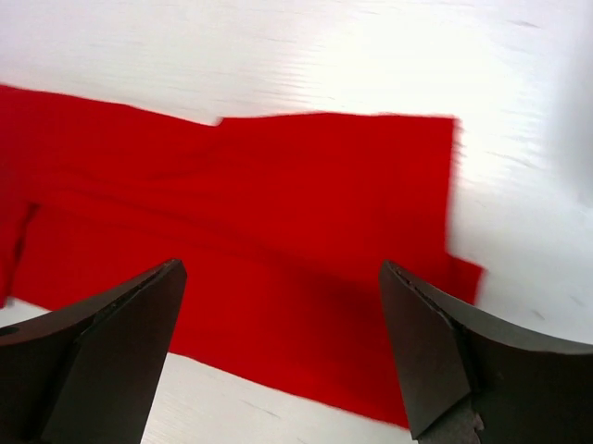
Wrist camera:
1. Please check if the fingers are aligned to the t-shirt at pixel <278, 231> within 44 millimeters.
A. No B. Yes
A. No
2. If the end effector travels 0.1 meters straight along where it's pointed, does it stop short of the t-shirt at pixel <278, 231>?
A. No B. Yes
A. No
